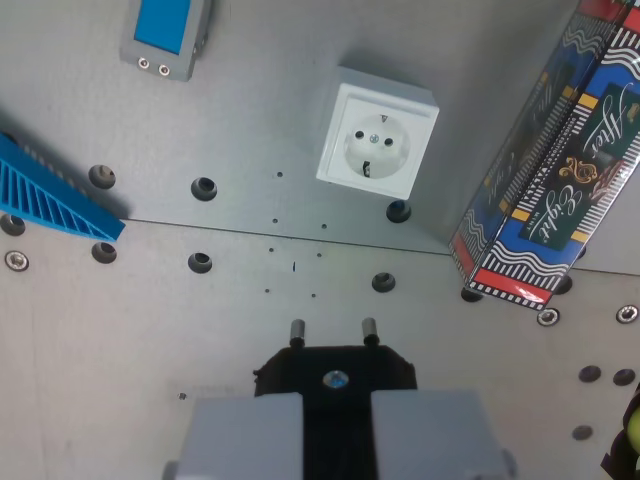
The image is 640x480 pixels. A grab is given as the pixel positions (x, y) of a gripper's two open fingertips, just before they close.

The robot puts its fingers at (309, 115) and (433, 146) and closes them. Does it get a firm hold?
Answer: Yes

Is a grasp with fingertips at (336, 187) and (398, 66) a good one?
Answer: Yes

